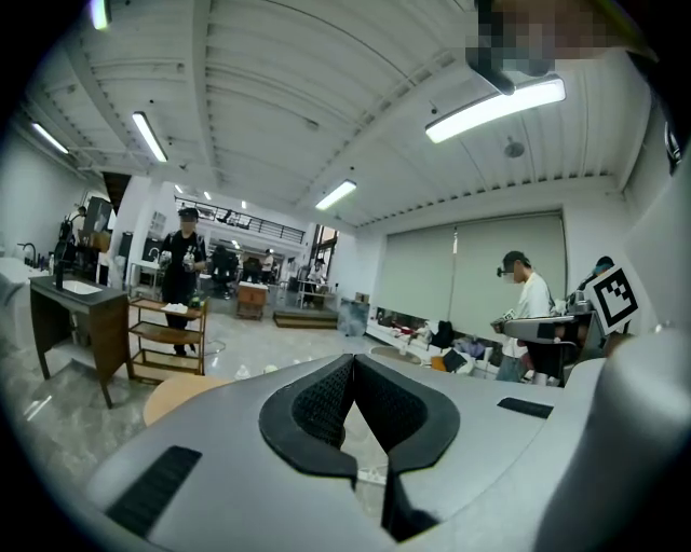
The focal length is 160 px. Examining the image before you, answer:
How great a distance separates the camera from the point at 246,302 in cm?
293.9

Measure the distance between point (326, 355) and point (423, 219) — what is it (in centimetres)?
284.3

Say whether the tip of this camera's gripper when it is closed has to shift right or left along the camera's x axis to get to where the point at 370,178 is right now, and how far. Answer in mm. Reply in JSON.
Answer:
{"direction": "right", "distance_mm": 373}

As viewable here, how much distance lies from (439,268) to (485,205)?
1.273m

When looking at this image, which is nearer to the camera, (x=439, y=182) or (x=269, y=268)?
(x=439, y=182)

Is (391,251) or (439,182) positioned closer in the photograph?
(439,182)

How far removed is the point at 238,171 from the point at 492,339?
487.8 centimetres

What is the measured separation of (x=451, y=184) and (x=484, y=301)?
1.776 metres

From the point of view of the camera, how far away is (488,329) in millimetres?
1824

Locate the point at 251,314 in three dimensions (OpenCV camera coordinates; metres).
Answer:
(-2.002, 0.881, 3.116)

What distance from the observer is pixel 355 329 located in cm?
342.5

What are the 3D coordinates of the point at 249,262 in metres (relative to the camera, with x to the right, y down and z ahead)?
(-2.357, -0.252, 3.679)

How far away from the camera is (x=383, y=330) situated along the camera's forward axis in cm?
317.9

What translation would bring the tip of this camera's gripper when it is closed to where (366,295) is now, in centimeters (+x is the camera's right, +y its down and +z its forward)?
(47.4, 48.9, 364.5)

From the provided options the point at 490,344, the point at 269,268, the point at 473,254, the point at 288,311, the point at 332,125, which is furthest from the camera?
the point at 269,268

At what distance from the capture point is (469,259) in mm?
2251

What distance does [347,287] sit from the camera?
4.440 m

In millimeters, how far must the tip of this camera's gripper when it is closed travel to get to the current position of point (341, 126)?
2091

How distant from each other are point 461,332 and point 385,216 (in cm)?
272.0

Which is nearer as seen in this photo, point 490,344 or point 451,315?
point 490,344

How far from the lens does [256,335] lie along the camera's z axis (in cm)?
236.6

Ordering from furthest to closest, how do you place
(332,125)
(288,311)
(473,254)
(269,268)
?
(269,268)
(288,311)
(473,254)
(332,125)

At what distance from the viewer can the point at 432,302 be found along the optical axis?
8.756ft

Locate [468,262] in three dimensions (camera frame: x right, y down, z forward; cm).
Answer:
(195.4, -16.4, 225.6)

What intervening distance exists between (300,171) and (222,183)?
1914 millimetres

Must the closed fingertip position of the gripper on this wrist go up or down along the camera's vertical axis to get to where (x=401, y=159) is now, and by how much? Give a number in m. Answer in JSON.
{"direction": "up", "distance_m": 1.488}

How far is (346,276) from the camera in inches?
179.55
